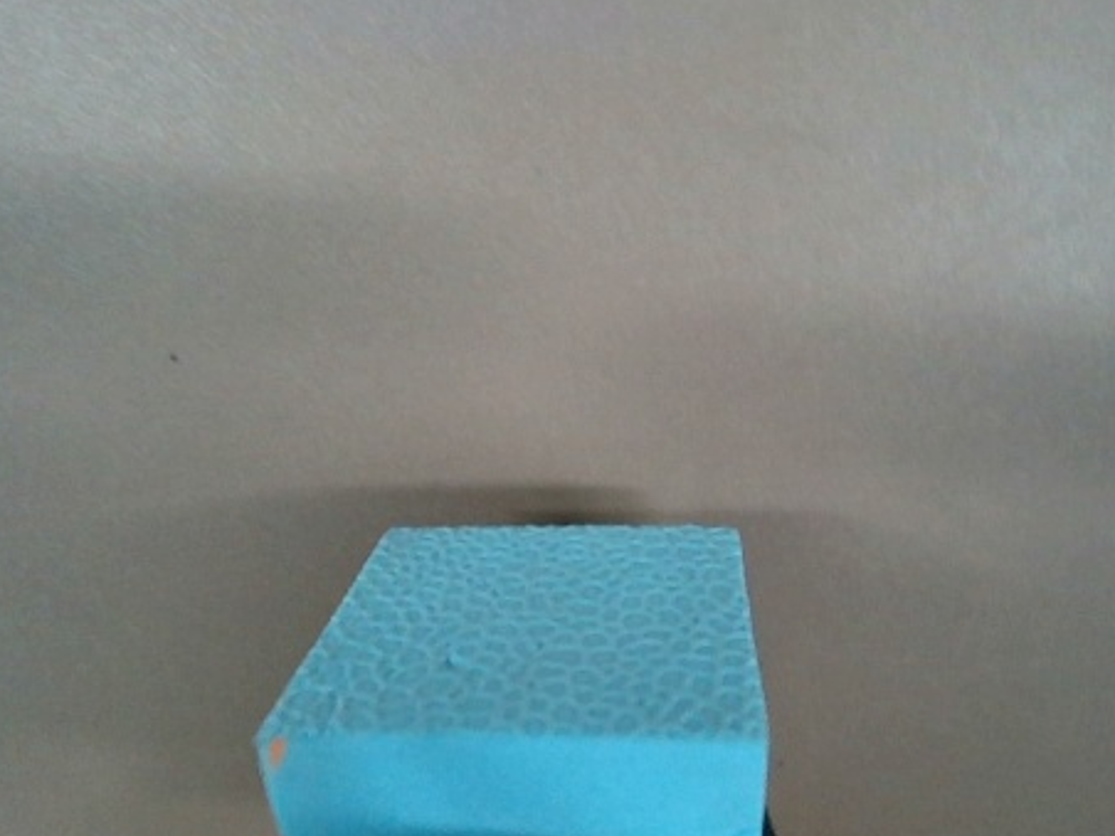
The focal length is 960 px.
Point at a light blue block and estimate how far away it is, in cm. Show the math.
Position in the image: (514, 750)
Edges: (270, 795), (763, 790)
Size in the image = sqrt((763 - 270)^2 + (795 - 790)^2) = 493 px
Real size ≈ 5.9 cm
Distance = focal length * real size / size in the image = 960 * 5.9 / 493 = 11.5 cm
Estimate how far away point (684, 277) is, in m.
0.181
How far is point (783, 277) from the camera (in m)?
0.181
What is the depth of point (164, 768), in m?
0.209
